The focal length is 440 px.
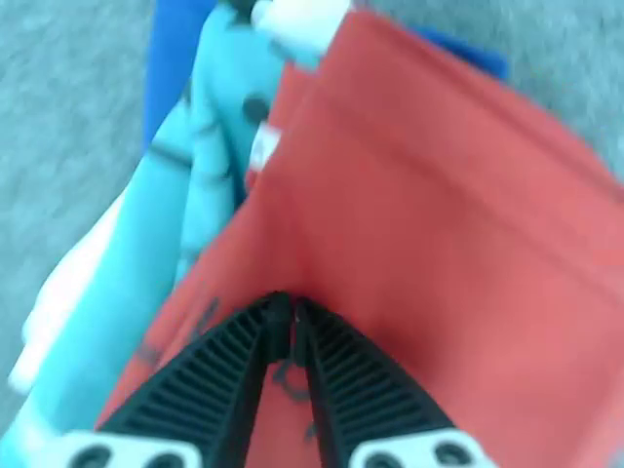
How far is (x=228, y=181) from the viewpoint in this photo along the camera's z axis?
146 mm

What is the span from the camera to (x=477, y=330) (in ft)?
0.467

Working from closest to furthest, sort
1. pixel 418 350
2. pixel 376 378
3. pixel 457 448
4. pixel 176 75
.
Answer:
pixel 457 448 → pixel 376 378 → pixel 418 350 → pixel 176 75

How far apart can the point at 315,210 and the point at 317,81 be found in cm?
4.1

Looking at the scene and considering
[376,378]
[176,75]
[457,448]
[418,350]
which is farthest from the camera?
[176,75]

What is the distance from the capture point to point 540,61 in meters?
0.204

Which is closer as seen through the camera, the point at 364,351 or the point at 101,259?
the point at 364,351

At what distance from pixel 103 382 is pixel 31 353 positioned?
0.034 meters

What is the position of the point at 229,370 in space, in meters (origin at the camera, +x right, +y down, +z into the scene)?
(-0.020, 0.030, 0.098)

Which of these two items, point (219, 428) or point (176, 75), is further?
point (176, 75)

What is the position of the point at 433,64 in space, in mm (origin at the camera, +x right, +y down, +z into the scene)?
(35, -54, 140)

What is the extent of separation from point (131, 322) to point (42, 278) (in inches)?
2.97

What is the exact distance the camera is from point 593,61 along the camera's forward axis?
20.6 centimetres

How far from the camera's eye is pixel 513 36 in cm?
20.2

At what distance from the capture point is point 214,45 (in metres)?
0.144

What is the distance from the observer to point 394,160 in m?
0.141

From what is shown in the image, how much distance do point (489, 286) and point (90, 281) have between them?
131 mm

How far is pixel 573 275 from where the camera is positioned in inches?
5.70

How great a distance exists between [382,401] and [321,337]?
0.029 metres

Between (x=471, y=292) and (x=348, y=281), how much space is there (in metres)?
0.040

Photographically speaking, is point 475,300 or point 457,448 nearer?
point 457,448

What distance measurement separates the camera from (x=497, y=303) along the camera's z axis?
0.473ft

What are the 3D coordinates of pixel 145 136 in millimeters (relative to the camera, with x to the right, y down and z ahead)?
(-73, -41, 183)
